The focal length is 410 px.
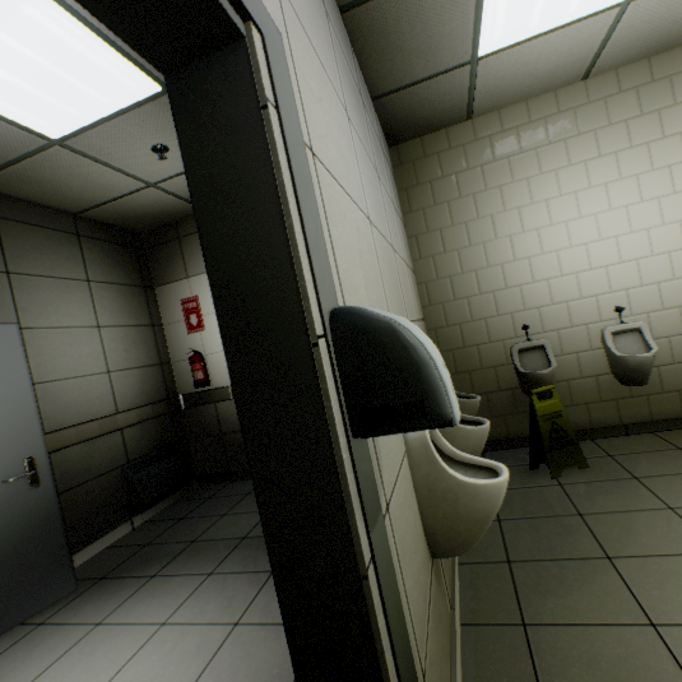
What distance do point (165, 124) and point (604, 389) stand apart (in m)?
4.45

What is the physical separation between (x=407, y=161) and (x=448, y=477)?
3655 mm

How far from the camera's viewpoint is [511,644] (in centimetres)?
174

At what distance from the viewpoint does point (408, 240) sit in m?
4.34

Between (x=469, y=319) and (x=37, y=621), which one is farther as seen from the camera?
(x=469, y=319)

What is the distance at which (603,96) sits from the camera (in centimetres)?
383

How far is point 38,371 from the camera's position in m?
3.49

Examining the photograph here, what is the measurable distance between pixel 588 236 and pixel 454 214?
1.24 metres

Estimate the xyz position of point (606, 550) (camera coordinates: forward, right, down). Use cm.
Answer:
(226, 146, 116)

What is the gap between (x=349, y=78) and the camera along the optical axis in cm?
226

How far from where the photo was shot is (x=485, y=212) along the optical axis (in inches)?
163

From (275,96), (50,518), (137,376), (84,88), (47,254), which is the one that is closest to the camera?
(275,96)

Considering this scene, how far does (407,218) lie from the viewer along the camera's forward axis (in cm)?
433

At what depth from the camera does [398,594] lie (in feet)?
3.27

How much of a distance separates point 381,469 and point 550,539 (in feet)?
6.38

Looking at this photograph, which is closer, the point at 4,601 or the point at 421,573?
the point at 421,573

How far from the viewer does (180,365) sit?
16.9 ft

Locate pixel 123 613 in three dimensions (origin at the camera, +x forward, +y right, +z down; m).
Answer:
(2.55, -1.41, 1.76)

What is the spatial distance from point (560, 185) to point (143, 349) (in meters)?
4.74

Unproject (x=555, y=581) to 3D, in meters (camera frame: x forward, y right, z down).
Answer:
(2.08, 1.09, 1.23)

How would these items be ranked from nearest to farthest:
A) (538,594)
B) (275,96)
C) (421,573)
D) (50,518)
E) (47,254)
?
1. (275,96)
2. (421,573)
3. (538,594)
4. (50,518)
5. (47,254)

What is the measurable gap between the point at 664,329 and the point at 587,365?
699 mm

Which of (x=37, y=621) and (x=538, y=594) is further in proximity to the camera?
(x=37, y=621)
